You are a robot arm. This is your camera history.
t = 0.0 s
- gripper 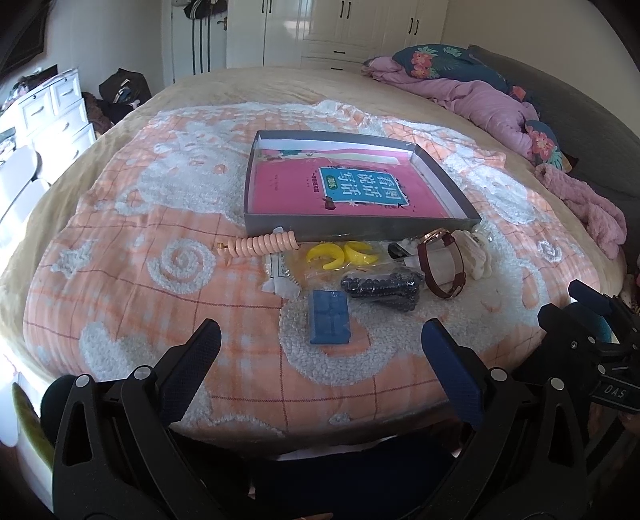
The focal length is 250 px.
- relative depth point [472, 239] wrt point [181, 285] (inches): 1.6
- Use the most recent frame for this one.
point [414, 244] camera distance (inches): 10.4
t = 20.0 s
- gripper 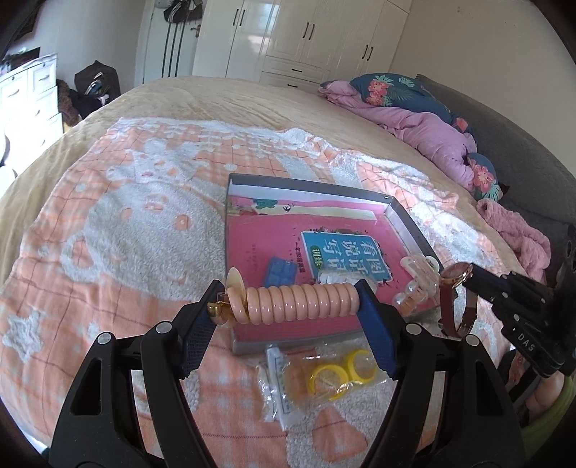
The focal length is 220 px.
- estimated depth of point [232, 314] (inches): 4.1
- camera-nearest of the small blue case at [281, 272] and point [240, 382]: point [240, 382]
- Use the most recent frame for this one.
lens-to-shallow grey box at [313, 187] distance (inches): 13.5
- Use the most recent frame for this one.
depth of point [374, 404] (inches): 6.0
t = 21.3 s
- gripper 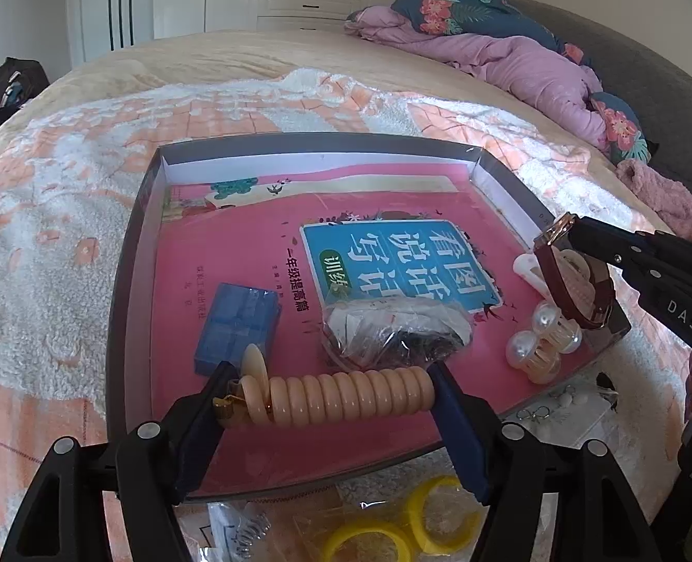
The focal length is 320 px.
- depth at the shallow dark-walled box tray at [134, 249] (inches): 5.5
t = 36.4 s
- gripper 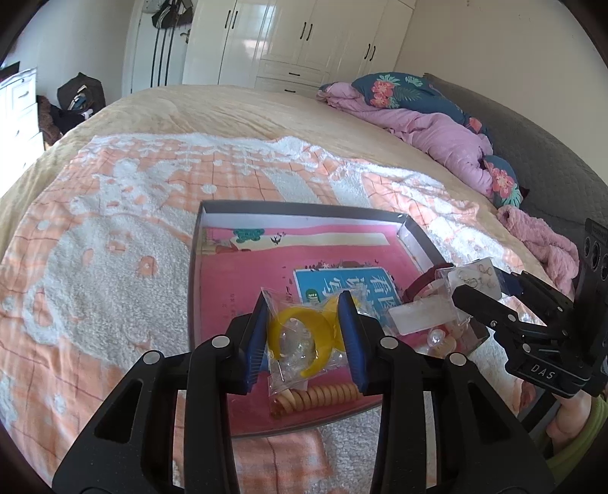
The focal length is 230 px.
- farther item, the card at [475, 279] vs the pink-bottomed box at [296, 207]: pink-bottomed box
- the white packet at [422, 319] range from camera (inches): 8.0
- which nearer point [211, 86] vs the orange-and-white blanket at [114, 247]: orange-and-white blanket at [114, 247]
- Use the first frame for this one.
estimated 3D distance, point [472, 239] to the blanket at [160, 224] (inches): 14.5
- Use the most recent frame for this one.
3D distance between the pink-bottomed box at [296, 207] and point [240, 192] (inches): 4.2
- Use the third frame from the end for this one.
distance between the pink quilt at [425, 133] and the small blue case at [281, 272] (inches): 47.9
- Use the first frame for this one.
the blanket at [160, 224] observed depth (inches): 9.7
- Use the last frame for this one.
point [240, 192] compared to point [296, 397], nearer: point [296, 397]
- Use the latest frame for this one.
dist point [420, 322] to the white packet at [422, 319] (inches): 0.2
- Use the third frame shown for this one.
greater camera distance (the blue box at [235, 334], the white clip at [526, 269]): white clip
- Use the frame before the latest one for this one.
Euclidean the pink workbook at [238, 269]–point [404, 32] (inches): 56.8
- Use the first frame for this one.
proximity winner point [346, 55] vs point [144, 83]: point [144, 83]
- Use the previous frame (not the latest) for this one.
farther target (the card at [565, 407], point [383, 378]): card at [565, 407]
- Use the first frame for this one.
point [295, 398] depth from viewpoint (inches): 6.8
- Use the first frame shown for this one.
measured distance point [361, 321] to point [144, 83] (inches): 97.3
